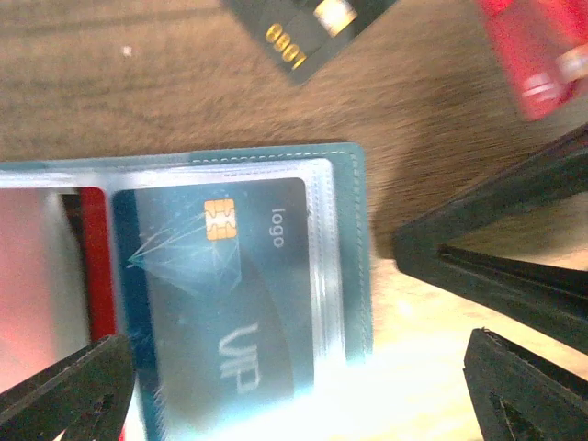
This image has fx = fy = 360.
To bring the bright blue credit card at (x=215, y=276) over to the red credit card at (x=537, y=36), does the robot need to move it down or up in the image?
Up
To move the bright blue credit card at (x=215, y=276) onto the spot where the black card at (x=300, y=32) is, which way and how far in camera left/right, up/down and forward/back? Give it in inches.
1.2 inches to the right, 3.2 inches up and 0.1 inches back
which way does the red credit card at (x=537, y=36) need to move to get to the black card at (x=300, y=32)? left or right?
Left
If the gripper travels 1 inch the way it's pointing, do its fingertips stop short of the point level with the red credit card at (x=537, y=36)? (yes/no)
Yes
